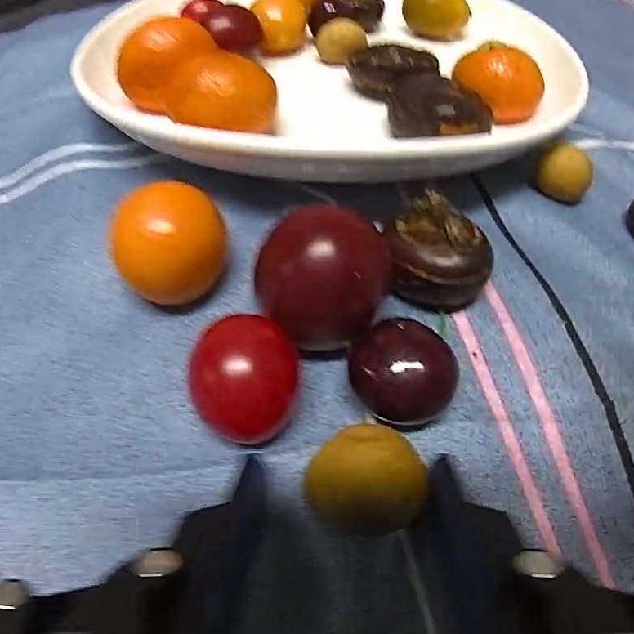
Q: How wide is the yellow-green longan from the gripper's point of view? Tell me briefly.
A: 0.027 m wide.
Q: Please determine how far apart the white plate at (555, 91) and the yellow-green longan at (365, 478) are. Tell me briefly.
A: 0.206 m
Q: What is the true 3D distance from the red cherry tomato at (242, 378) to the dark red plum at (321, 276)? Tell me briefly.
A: Somewhere around 0.033 m.
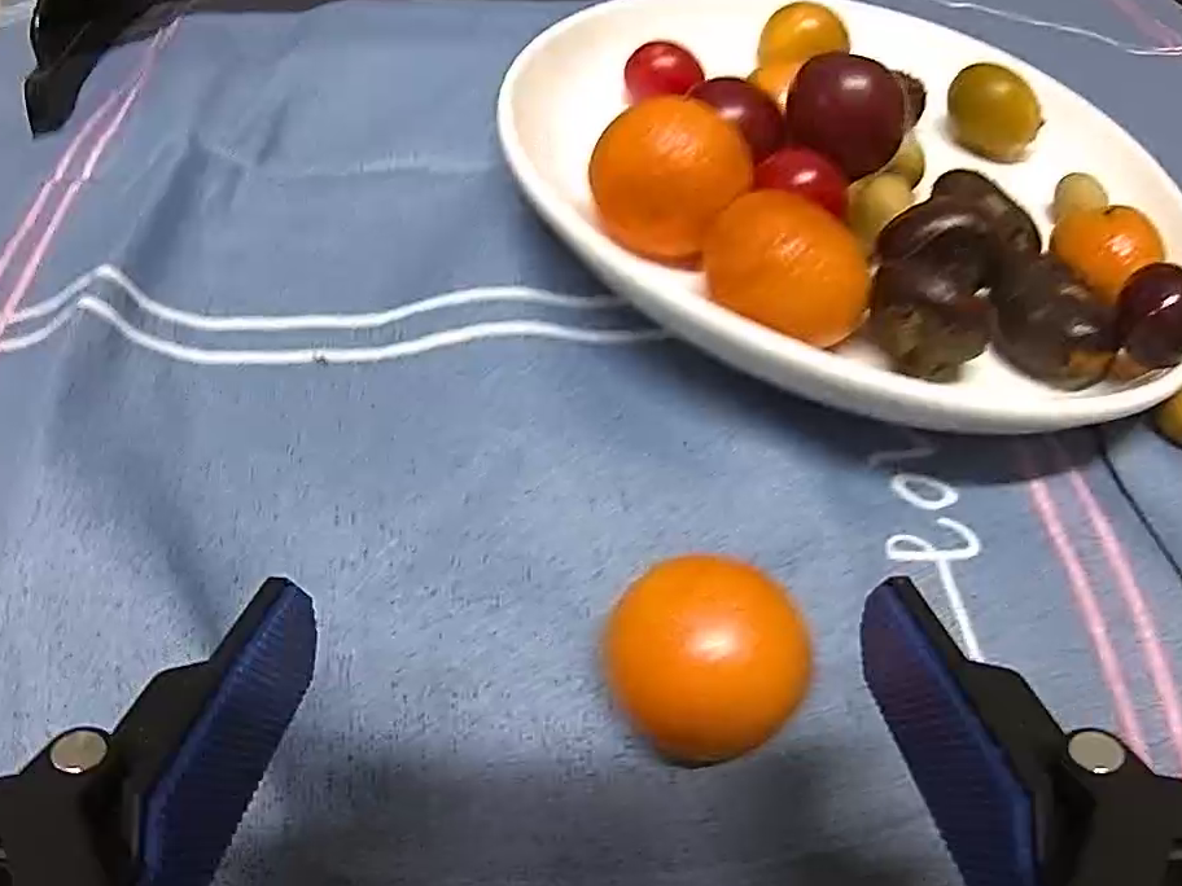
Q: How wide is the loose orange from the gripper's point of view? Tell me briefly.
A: 0.037 m wide.
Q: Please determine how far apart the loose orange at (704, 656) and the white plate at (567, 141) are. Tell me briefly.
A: 0.183 m
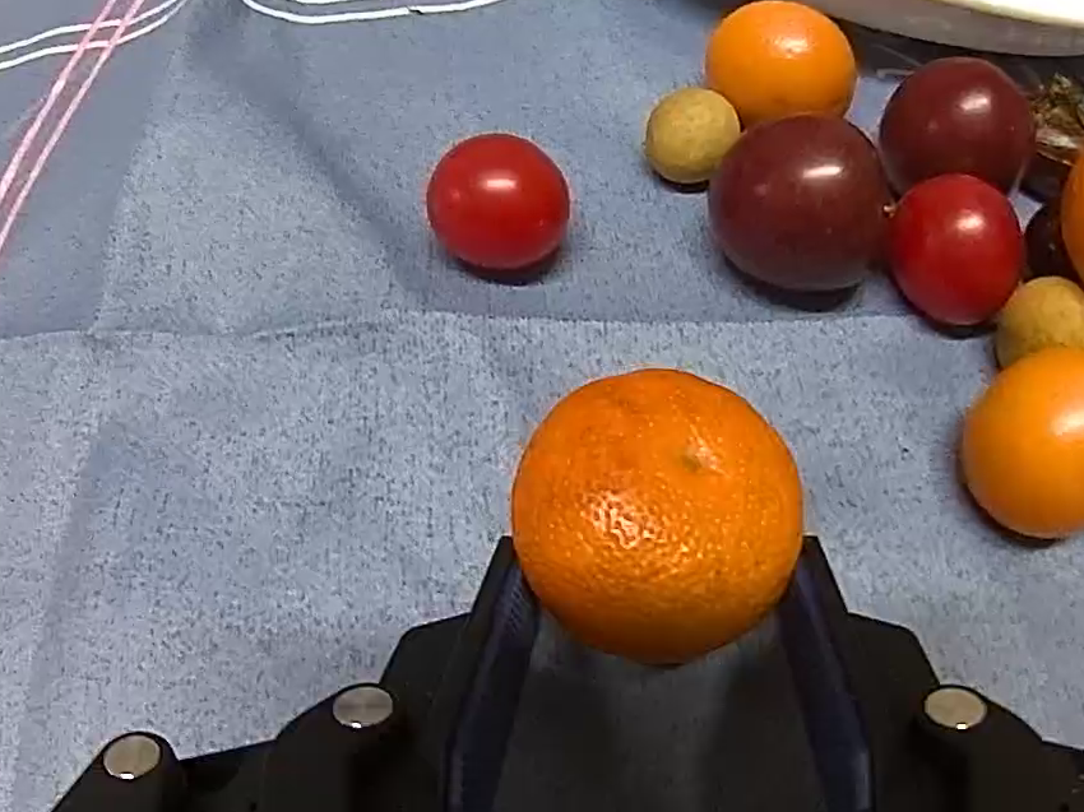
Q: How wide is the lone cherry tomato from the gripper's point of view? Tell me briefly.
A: 0.030 m wide.
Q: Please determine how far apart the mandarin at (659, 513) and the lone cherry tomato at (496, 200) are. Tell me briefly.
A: 0.081 m
